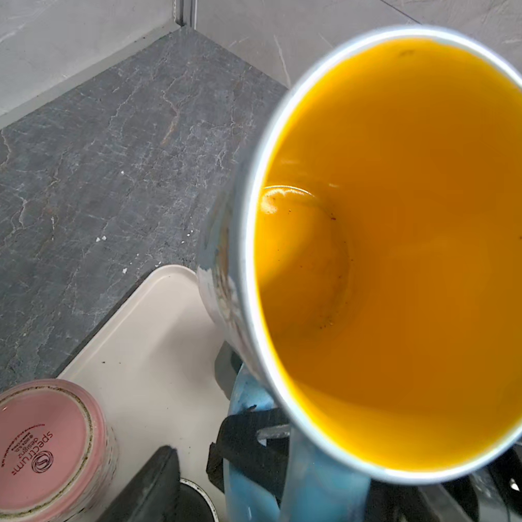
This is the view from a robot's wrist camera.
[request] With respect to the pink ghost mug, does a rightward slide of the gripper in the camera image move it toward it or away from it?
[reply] away from it
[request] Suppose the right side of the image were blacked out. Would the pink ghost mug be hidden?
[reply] no
